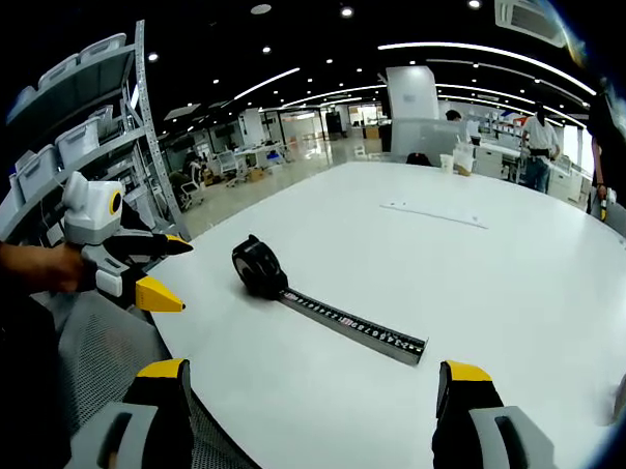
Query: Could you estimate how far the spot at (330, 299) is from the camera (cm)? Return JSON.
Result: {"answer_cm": 30.9}
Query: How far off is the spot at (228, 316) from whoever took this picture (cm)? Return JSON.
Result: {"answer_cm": 31.6}
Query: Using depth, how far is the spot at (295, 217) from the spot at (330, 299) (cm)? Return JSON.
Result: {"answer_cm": 32.6}
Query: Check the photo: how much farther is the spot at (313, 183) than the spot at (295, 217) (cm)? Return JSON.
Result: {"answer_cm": 28.4}
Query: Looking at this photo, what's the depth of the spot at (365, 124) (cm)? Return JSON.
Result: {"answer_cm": 506.8}
